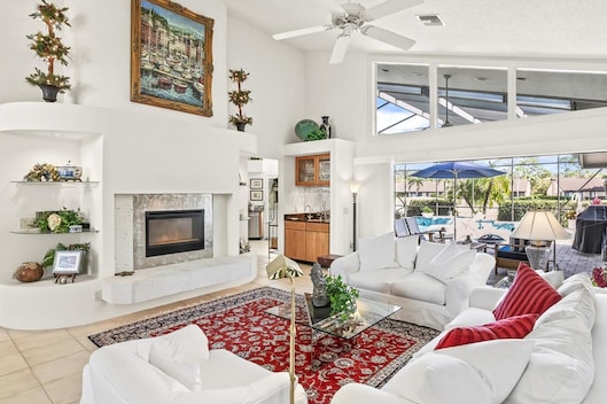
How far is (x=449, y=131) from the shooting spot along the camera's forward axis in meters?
5.74

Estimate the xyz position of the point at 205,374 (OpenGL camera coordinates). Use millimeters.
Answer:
(-519, -921, -2028)

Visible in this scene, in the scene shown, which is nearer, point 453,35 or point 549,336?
point 549,336

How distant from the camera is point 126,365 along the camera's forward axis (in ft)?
5.01

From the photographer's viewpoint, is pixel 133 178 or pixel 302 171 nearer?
pixel 133 178

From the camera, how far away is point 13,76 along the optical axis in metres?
4.26

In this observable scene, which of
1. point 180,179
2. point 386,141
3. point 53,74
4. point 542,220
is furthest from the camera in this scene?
point 386,141

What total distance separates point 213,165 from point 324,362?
3.31 metres

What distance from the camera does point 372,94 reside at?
6716 millimetres

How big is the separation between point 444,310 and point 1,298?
4466 millimetres

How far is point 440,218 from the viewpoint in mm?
6466

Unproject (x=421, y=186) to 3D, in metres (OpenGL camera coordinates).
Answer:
(2.10, 0.28, -6.54)

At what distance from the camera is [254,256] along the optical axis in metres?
5.74

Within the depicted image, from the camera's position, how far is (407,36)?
16.6 feet

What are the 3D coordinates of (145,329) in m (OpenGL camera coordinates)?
(-1.59, -1.28, -3.82)

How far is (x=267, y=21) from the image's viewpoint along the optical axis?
6109mm

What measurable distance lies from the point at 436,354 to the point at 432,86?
532 centimetres

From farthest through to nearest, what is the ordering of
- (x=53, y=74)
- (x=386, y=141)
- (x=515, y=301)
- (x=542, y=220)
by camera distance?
(x=386, y=141)
(x=53, y=74)
(x=542, y=220)
(x=515, y=301)

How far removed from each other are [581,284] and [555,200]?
3.86 m

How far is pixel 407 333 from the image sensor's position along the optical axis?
353cm

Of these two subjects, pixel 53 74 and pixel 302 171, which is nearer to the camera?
pixel 53 74

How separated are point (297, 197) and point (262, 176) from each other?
303cm

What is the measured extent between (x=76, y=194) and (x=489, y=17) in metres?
5.23
